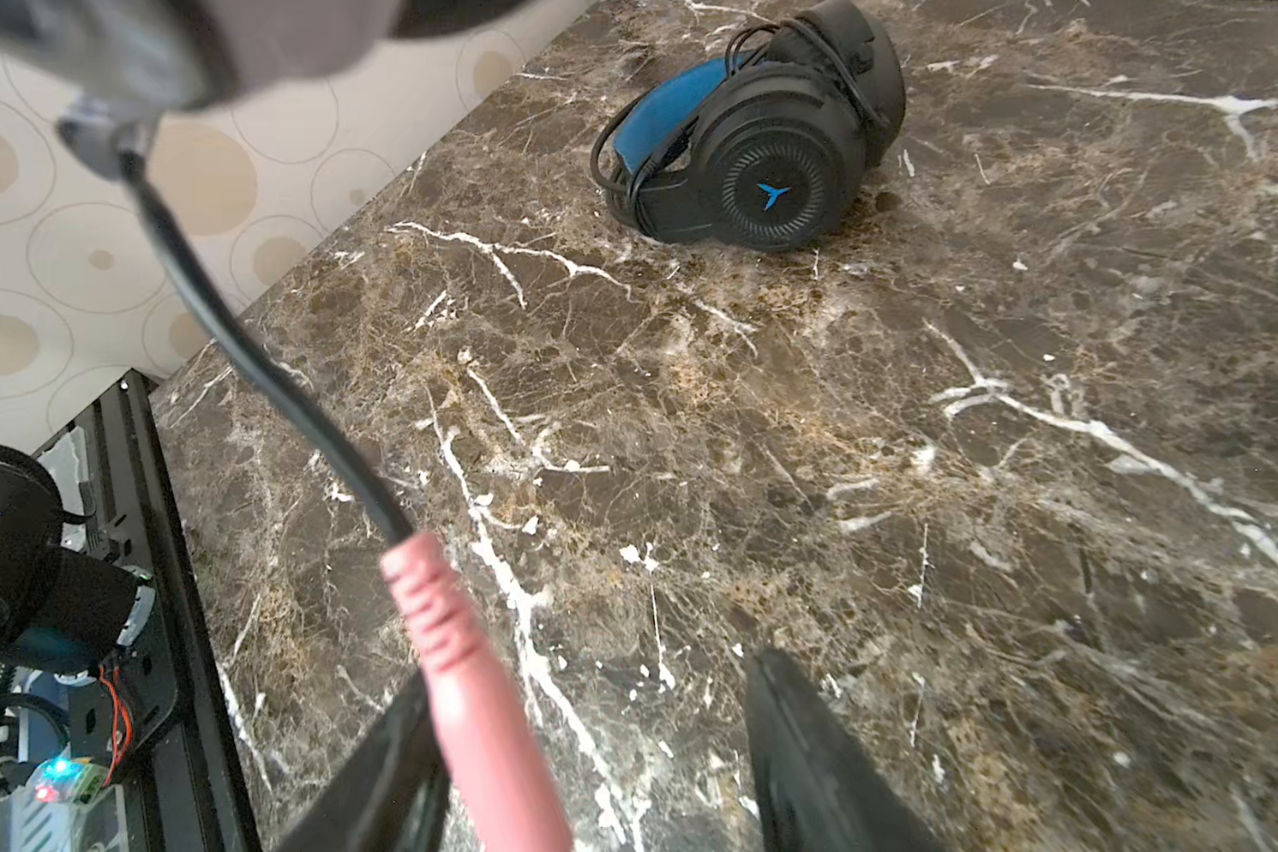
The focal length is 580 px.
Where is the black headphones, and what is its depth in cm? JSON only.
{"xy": [785, 115], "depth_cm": 30.3}
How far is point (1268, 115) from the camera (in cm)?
30.6
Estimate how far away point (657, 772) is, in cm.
23.9
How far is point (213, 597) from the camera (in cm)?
38.6
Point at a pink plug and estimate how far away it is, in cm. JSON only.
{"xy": [488, 743], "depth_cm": 7.0}
